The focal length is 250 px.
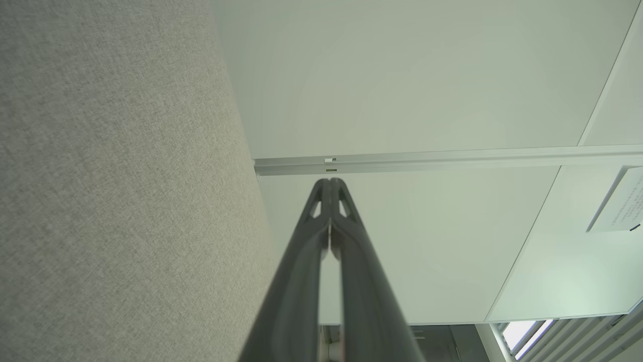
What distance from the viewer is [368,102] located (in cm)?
61.9

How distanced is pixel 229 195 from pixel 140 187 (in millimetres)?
138

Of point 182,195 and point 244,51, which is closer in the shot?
point 182,195

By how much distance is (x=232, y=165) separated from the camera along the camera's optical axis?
1.070 feet

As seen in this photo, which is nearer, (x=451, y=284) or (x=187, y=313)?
(x=187, y=313)

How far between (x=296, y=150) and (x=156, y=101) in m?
0.521

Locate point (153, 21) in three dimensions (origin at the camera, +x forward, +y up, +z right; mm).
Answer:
(190, 122, -135)

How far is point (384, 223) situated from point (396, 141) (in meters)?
0.282

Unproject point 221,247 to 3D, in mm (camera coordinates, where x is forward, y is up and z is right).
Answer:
(282, -87, -115)

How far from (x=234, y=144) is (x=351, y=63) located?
1.259ft

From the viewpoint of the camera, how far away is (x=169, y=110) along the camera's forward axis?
20.5 centimetres

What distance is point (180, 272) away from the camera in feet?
0.688

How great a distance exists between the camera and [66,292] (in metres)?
0.124

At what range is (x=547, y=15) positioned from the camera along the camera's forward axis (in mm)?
477

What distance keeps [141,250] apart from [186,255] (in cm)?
5.1

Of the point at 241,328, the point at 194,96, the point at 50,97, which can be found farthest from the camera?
the point at 241,328

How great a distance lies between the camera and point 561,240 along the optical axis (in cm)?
73.9

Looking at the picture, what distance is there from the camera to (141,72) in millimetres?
178

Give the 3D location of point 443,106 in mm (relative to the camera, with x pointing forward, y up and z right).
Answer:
(603, 164, 304)

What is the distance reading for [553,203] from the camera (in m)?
0.704

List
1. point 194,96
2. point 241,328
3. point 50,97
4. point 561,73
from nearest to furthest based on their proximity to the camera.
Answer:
point 50,97 < point 194,96 < point 241,328 < point 561,73

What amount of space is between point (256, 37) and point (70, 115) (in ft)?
1.752

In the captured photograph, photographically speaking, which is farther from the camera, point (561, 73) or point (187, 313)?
point (561, 73)
